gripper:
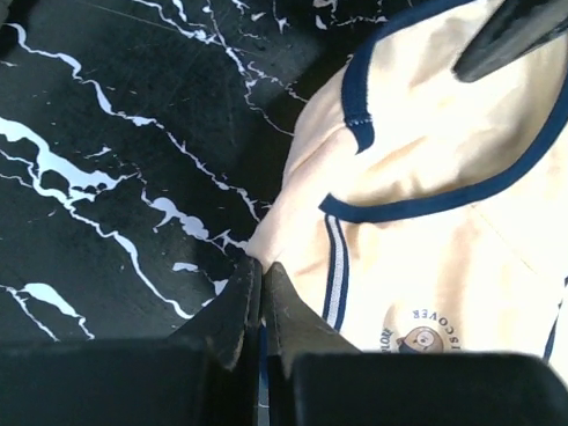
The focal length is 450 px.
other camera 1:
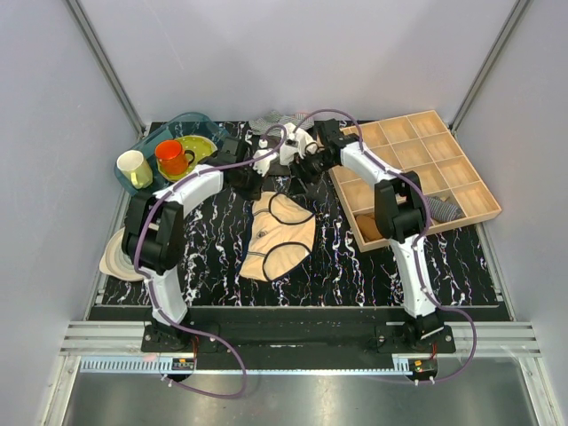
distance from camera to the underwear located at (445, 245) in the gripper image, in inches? Its depth is about 8.0 in.
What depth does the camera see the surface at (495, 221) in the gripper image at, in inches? Approximately 7.9 in.
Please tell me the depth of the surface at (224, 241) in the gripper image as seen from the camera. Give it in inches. Looks like 8.2 in.
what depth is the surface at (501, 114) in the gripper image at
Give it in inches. Roughly 7.9 in from the viewpoint.
